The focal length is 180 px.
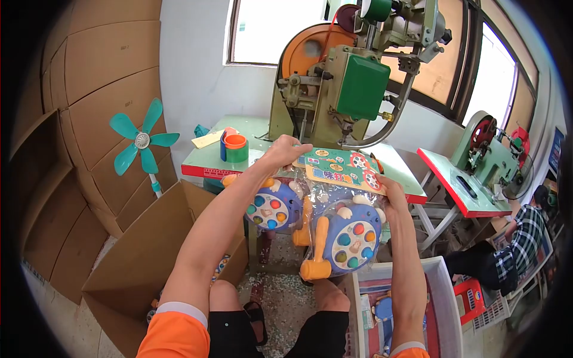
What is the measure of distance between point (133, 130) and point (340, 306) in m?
1.082

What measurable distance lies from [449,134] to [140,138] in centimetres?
187.7

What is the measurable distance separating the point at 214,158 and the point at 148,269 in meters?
0.603

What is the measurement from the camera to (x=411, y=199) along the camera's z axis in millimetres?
641

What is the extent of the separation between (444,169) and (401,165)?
0.989 feet

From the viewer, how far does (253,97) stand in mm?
992

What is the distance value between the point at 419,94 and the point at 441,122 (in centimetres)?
26.0

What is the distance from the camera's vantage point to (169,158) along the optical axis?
3.966ft

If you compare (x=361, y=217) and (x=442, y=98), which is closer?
(x=361, y=217)

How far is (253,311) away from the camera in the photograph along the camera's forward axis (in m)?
0.766

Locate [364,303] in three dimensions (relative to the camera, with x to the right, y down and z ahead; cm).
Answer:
(43.9, 73.6, 85.9)

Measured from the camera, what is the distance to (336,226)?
0.350 metres

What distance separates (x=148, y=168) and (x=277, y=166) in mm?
805

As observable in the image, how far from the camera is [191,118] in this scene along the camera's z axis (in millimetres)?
1123

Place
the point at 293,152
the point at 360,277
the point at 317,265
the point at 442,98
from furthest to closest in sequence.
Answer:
1. the point at 442,98
2. the point at 360,277
3. the point at 293,152
4. the point at 317,265

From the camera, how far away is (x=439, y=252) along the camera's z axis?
41.84 inches

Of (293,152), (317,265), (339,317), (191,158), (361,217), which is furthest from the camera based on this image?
(191,158)

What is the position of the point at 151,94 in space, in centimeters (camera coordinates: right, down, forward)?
(-97.1, -60.0, 89.8)

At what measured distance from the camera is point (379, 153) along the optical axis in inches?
32.01

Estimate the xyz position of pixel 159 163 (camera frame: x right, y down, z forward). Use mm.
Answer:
(-938, -120, 1065)

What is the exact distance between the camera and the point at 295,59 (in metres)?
0.560

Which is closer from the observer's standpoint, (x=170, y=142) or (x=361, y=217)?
(x=361, y=217)
